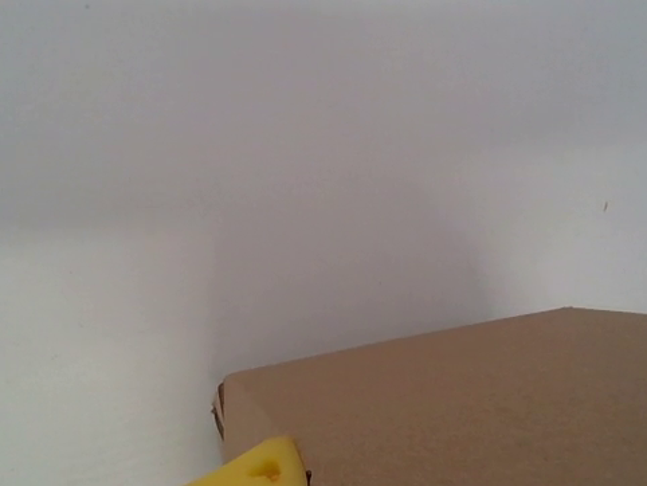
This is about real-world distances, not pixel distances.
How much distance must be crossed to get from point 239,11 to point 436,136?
0.116 meters

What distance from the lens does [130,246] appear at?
0.710ft

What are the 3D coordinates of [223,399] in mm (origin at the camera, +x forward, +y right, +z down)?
(208, -40, 63)

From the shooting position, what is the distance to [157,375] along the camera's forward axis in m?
0.209

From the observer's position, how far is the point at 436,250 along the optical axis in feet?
0.869

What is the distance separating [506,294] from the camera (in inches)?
10.75

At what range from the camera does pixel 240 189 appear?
238mm

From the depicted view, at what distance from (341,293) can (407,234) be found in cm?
4.7

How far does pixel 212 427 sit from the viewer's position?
21.1 cm

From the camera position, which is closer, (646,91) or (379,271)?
(379,271)

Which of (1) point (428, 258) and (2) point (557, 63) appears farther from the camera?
(2) point (557, 63)

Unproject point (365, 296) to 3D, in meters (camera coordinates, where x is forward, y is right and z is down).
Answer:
(0.247, 0.020, 0.025)

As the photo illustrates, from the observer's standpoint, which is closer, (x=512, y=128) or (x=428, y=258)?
(x=428, y=258)

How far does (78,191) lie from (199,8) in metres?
0.104

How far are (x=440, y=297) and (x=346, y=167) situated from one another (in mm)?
79

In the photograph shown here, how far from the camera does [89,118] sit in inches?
8.74

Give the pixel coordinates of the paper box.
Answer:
(518, 449)

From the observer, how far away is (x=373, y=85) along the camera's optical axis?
0.896 feet
